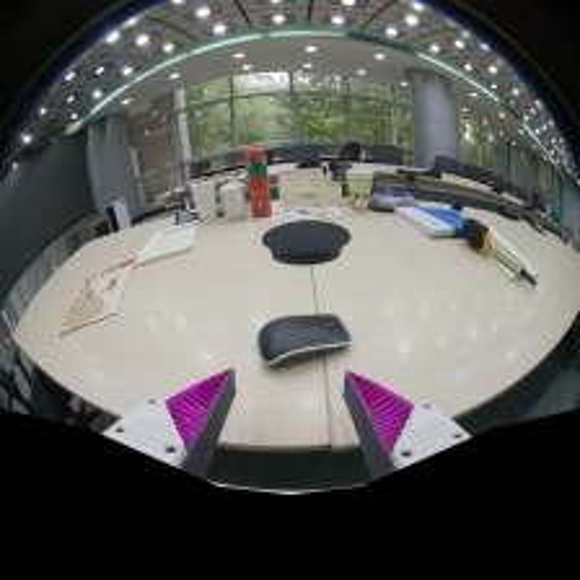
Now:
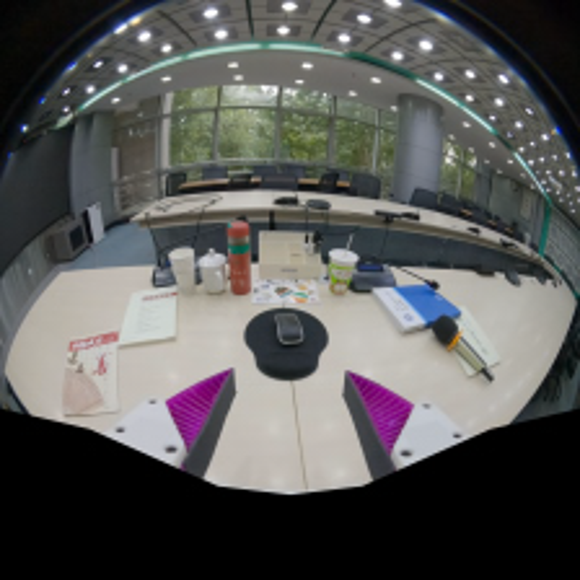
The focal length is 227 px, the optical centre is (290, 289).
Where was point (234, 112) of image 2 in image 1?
[249, 102]
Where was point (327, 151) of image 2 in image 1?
[347, 133]
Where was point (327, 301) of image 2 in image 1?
[349, 216]
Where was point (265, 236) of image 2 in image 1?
[285, 174]
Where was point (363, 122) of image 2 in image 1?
[378, 100]
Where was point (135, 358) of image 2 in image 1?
[148, 270]
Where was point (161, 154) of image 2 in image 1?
[182, 148]
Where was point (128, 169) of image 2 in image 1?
[149, 165]
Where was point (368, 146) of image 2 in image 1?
[388, 125]
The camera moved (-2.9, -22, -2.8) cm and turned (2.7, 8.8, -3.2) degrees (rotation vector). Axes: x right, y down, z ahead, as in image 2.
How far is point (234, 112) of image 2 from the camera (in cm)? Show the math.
Same point in image 1: (249, 102)
Lens distortion: too large to triangulate
Depth by eye ≈ 388.5 cm
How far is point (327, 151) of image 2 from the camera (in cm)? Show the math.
Same point in image 1: (347, 133)
Lens distortion: too large to triangulate
Depth by eye ≈ 475.2 cm
